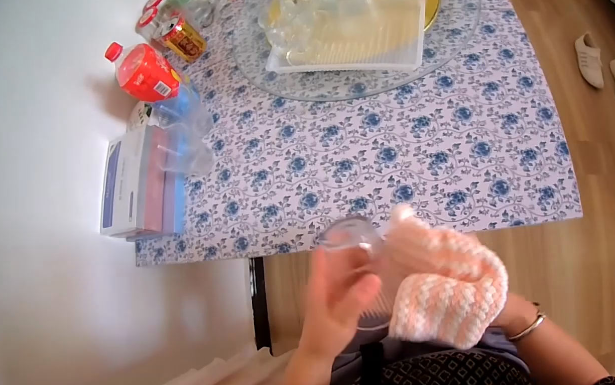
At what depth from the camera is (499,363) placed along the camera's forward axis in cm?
28.8

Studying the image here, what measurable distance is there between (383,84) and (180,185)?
0.402 meters

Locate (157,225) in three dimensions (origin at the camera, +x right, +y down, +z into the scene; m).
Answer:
(-0.279, 0.052, 0.517)

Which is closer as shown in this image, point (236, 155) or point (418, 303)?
point (418, 303)

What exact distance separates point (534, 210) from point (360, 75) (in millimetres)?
338

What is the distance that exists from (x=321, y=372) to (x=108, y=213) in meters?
0.478

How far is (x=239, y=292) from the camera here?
0.944 meters

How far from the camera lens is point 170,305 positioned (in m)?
0.672

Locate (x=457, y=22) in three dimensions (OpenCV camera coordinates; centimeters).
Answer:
(24.5, -31.2, 43.8)

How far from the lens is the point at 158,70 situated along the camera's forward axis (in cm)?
46.7

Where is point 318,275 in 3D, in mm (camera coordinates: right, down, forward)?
(9, 76, 275)

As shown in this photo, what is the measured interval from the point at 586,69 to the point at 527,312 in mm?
1333

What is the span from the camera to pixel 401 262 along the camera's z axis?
0.965 ft

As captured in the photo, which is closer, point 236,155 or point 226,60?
point 236,155

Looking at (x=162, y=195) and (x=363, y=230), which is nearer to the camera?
(x=363, y=230)

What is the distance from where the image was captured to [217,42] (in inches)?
24.57

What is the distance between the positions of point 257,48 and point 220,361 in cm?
58.4

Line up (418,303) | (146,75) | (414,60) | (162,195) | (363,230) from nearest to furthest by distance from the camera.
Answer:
(418,303) < (363,230) < (414,60) < (146,75) < (162,195)

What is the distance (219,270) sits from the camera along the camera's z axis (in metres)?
0.841

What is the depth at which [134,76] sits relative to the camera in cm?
43.7

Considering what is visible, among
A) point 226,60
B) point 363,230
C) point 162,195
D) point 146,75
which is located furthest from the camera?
point 226,60

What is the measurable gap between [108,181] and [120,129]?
0.132 metres

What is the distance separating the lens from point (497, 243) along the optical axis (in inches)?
34.24
